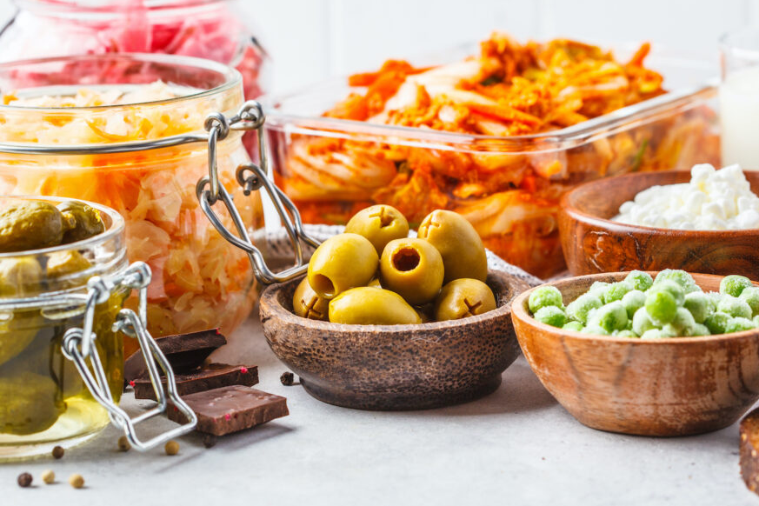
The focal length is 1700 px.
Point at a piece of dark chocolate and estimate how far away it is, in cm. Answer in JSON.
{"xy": [202, 380], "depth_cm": 65.1}
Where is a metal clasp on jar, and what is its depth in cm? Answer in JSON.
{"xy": [147, 346], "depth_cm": 62.3}
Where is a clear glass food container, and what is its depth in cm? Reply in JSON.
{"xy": [485, 162], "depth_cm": 75.1}
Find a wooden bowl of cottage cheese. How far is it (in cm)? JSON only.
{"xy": [716, 249], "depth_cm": 66.5}
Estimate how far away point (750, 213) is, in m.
0.69
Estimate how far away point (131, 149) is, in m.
0.67
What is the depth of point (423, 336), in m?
0.63
